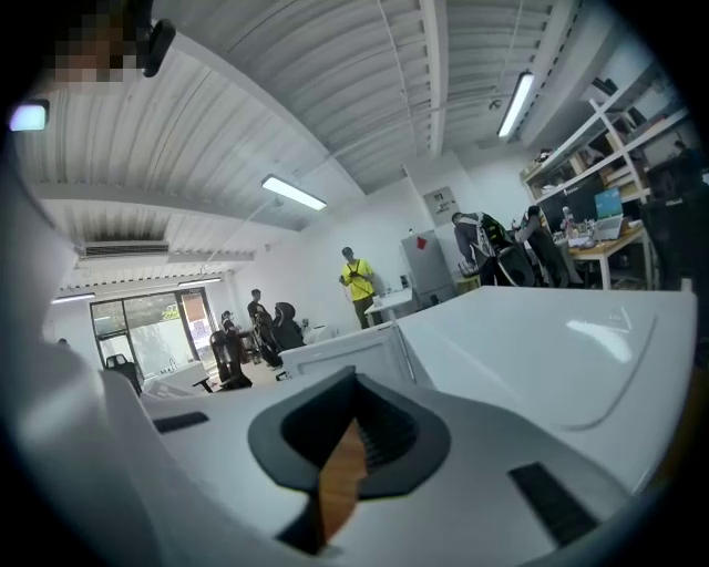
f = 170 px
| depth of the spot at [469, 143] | 87.8 inches |
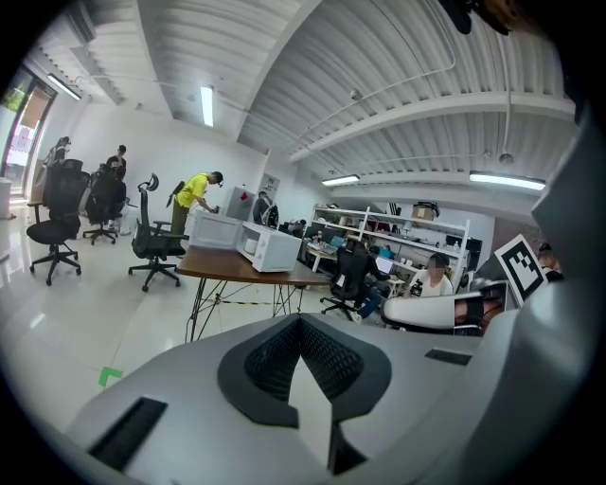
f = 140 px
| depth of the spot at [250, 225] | 39.5 inches |
